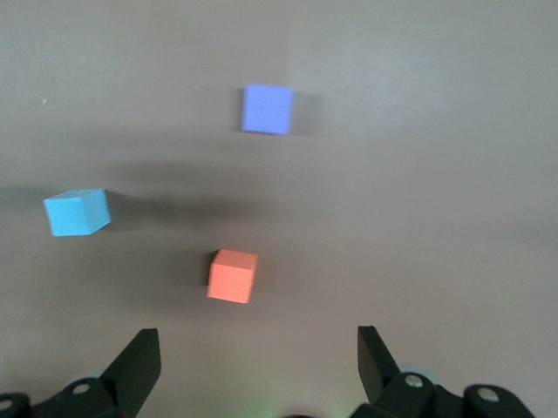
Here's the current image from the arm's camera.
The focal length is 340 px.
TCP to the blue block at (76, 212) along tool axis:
0.342 m
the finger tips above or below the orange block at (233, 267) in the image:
below
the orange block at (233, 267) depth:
0.523 m
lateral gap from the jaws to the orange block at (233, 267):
left: 0.060 m
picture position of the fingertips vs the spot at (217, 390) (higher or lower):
higher
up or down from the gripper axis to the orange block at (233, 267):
down
